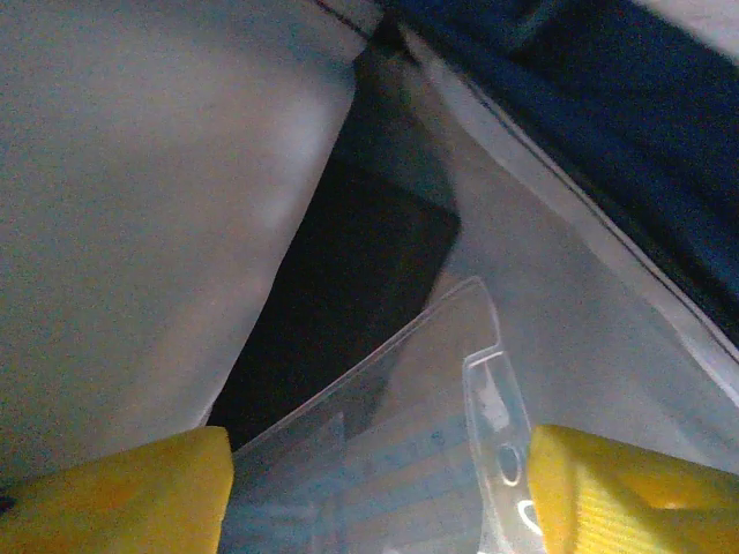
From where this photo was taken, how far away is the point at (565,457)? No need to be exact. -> Approx. 0.08 m
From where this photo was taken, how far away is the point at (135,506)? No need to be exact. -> Approx. 0.06 m
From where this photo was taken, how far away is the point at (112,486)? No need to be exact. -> Approx. 0.07 m
